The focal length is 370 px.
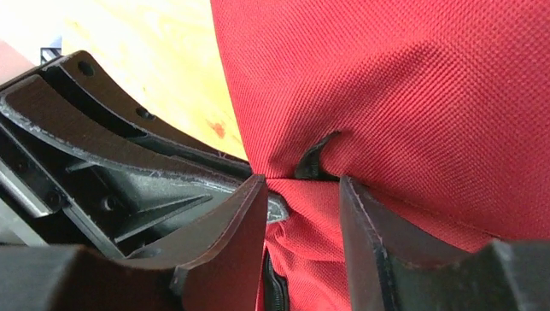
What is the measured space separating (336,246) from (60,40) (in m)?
0.558

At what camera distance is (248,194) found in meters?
0.118

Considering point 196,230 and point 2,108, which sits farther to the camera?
point 2,108

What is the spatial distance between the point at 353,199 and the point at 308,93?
4.0 centimetres

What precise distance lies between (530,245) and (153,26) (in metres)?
0.411

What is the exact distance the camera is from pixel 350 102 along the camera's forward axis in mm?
121

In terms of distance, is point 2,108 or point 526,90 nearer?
point 526,90

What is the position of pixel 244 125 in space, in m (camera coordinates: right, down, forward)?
(-0.013, -0.013, 0.158)

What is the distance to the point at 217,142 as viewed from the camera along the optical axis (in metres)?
0.356

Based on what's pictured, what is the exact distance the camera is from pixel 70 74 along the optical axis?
0.165 meters

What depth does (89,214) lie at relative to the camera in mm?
165

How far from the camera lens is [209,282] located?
66mm

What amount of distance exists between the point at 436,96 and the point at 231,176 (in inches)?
4.00

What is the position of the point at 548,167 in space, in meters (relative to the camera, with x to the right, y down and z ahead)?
(0.079, 0.004, 0.098)

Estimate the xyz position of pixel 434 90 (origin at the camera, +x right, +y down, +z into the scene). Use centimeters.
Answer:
(4.6, -1.9, 10.2)

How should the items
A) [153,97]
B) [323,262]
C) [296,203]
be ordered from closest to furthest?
[296,203] < [323,262] < [153,97]

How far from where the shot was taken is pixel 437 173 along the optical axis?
0.382 ft

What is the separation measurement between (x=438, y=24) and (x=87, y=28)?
1.648 ft

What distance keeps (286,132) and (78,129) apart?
0.280 ft

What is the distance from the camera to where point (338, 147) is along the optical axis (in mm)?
136

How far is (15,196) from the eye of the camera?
15.5 cm

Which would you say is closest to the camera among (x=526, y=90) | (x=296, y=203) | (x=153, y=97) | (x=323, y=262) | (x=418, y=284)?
(x=418, y=284)

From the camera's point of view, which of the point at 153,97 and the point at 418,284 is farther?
the point at 153,97
